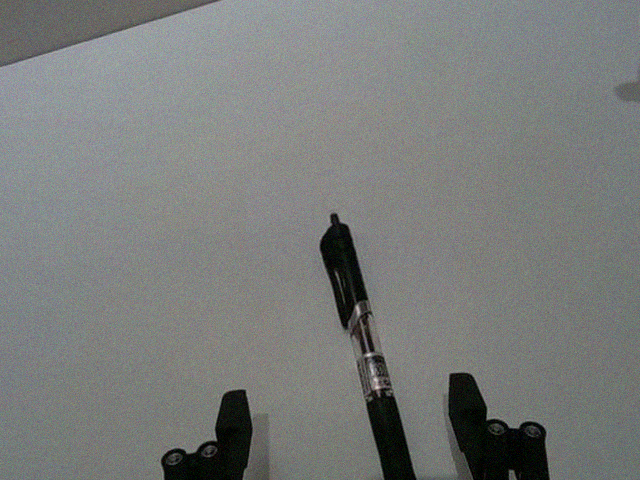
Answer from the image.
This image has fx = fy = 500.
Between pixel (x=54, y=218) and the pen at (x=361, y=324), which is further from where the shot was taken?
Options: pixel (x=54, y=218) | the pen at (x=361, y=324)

pixel (x=54, y=218)

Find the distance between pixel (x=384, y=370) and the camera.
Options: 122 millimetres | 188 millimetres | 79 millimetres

188 millimetres

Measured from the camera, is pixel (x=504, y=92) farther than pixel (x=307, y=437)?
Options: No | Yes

Yes

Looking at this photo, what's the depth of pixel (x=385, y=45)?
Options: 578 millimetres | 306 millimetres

306 millimetres

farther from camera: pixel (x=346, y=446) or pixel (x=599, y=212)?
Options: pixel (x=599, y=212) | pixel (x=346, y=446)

pixel (x=599, y=212)

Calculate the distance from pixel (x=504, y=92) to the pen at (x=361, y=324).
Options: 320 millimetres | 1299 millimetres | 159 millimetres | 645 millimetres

159 millimetres

